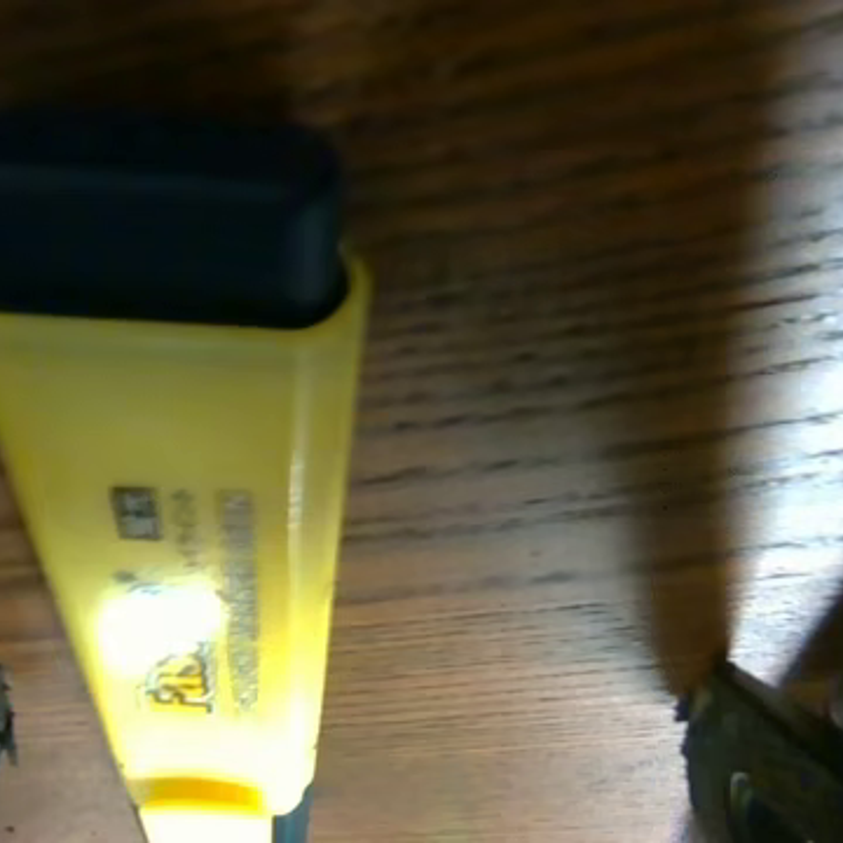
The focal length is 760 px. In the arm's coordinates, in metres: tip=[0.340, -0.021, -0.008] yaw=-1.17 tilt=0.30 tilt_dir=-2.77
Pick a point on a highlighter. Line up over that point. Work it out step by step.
Highlighter: at (155, 284)
Where the gripper would land: (343, 673)
Gap right in the picture ≈ -0.012 m
Gap up in the picture ≈ 0.065 m
Picture right, in the arm's axes = (cos(yaw), sin(yaw)) = (cos(-1.17), sin(-1.17)) = (0.390, -0.921)
Picture up, in the arm's axes = (-sin(yaw), cos(yaw)) = (0.921, 0.390)
Move = gap right × picture right + gap up × picture up = -0.012 × (0.390, -0.921) + 0.065 × (0.921, 0.390) = (0.055, 0.036) m
New position = tip + move = (0.340, -0.021) + (0.055, 0.036) = (0.395, 0.015) m
Distance to move = √(0.055² + 0.036²) = 0.066 m
Lined up already (within 0.02 m)? 0.066 ≥ 0.02, so no
